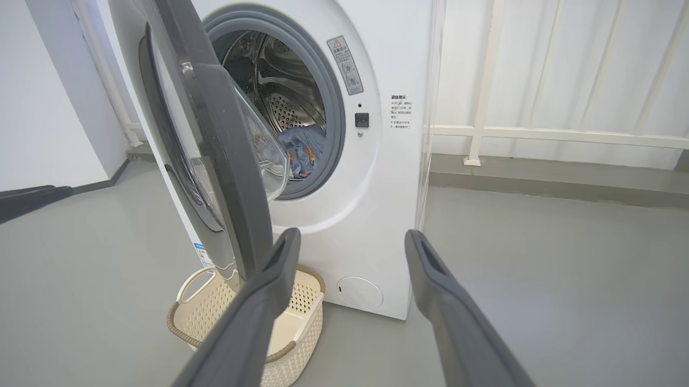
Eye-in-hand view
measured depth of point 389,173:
39.8 cm
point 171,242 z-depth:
87.8 cm
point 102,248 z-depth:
87.7 cm
